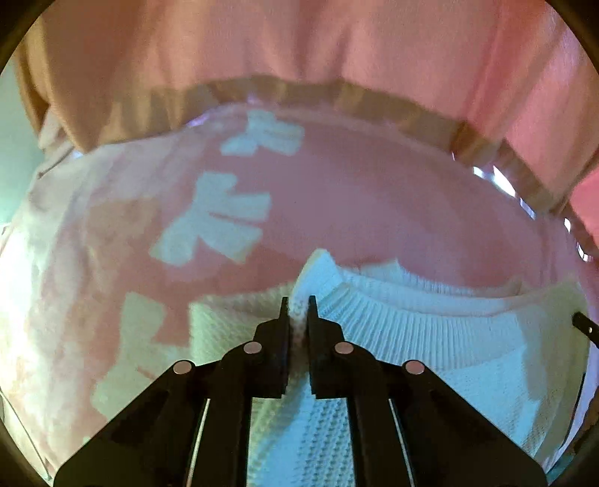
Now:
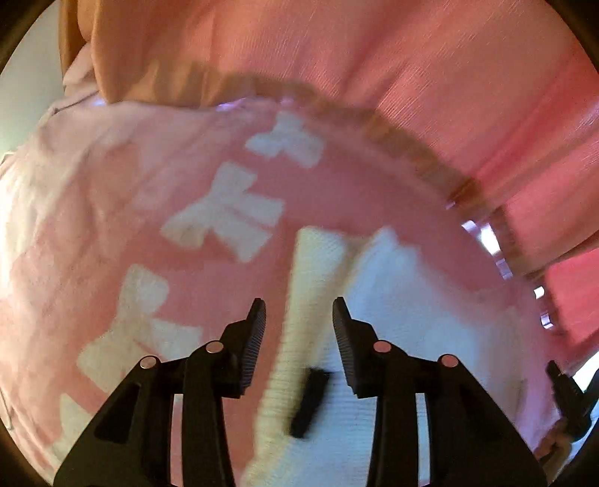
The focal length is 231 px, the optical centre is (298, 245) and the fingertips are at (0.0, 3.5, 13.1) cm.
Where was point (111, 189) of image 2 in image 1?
[98, 228]
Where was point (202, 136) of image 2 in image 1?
[175, 155]
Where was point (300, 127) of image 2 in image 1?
[273, 119]
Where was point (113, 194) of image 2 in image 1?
[101, 232]
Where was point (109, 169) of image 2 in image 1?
[94, 210]
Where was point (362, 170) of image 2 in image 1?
[348, 143]
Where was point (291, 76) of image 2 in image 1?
[246, 72]
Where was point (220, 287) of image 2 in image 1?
[218, 294]
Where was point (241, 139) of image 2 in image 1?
[214, 147]
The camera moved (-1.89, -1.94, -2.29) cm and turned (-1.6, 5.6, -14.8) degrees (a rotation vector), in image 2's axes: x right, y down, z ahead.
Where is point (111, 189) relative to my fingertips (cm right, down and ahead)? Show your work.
In image 1: (98, 228)
Lens distortion: too large to triangulate
Depth by eye ≈ 16.9 cm
Right of the camera ≈ -18.6 cm
Down from the camera ≈ -5.6 cm
Offset = (right, down, depth) - fingertips = (-18.6, -5.6, 16.9) - (0.0, 3.5, 13.1) = (-18.6, -9.1, 3.8) cm
Between the fingers? no
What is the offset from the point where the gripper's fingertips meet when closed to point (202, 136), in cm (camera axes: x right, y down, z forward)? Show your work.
In image 1: (175, 155)
Lens distortion: large, but it has little effect on this depth
Corrected for the turn = (175, 155) rotated by (1.6, -5.6, 14.8) degrees = (173, 109)
Shift in x = 173 - 202 = -29 px
Pixels from centre = 173 - 298 = -125 px
Depth = (focal length * move right - pixels from centre * move ahead) / shift = (231 * (-1.89) - (-125) * (-2.29)) / (-29) = (-436.59 - 286.25) / (-29) = -722.84 / (-29) = 24.9 cm
Right of the camera ≈ -12.0 cm
Down from the camera ≈ -13.7 cm
Offset = (right, down, depth) - fingertips = (-12.0, -13.7, 24.9) - (0.0, 3.5, 13.1) = (-12.0, -17.2, 11.8) cm
Between the fingers? no
